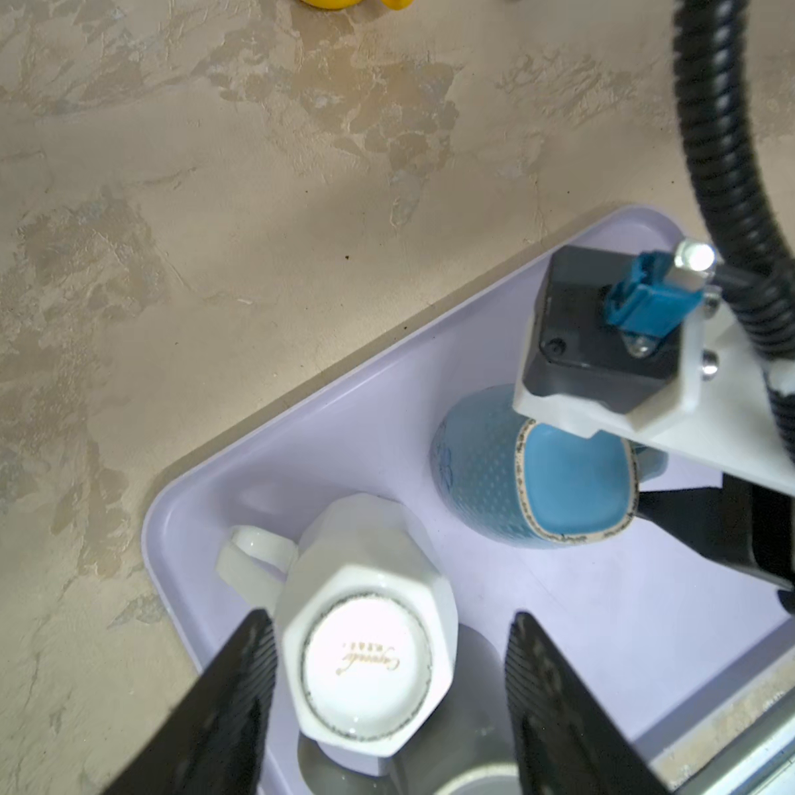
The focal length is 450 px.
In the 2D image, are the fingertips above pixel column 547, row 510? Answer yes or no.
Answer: No
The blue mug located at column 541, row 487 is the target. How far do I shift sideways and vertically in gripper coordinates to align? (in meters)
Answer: 0.056 meters to the right, then 0.025 meters down
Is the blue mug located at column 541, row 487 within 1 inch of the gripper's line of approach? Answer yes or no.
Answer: No
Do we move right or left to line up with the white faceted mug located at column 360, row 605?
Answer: Left
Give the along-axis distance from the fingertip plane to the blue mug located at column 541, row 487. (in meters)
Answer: 0.078 meters
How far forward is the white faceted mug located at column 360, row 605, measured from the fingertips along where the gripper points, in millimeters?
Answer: 42 millimeters
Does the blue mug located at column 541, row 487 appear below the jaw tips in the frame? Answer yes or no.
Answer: No
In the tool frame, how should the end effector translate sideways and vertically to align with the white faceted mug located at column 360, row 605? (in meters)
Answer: 0.013 meters to the left, then 0.043 meters down
